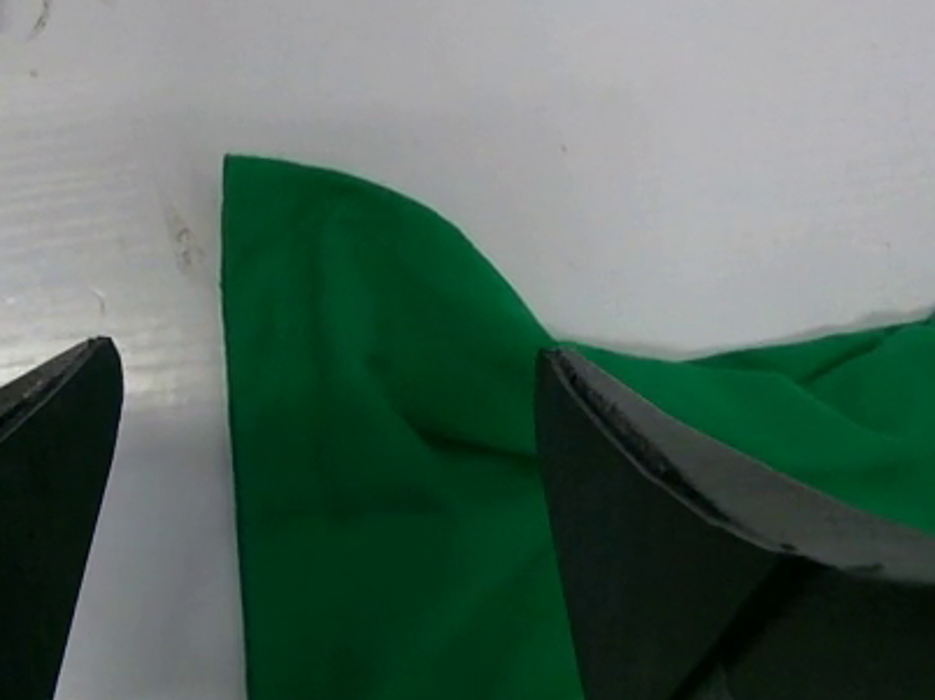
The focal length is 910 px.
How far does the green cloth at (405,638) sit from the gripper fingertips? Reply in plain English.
Around 12.1 centimeters to the green cloth at (405,638).
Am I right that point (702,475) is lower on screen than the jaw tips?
Yes.
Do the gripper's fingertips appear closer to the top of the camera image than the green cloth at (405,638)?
Yes.
